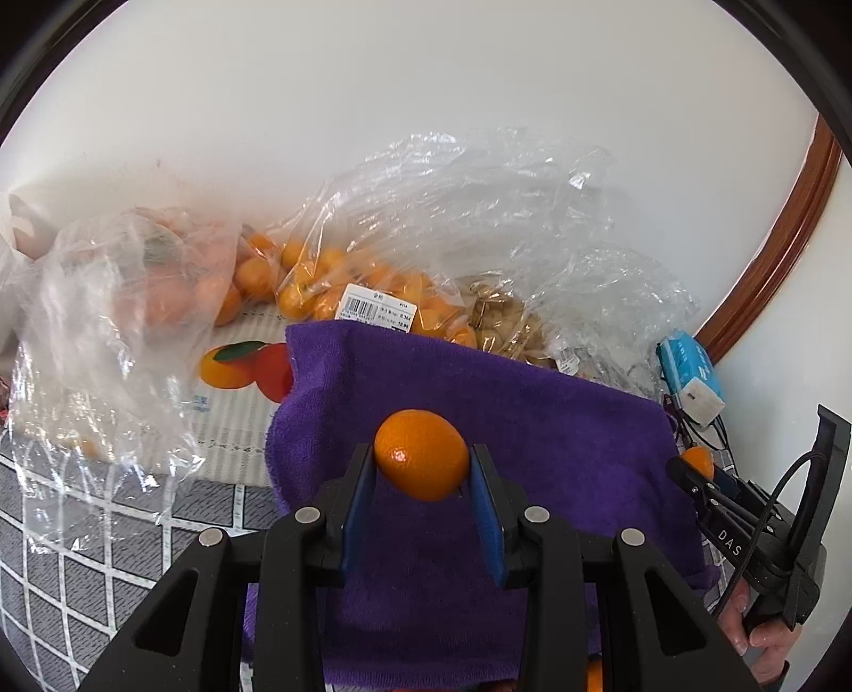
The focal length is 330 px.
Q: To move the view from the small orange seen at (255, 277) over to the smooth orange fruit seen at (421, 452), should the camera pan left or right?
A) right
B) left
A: A)
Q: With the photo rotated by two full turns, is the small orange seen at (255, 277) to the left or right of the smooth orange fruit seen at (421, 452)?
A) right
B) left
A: B)
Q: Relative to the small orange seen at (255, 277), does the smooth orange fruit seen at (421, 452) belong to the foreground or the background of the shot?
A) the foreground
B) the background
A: A)
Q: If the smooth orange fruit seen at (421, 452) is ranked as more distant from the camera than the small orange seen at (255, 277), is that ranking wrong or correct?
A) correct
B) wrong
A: B)
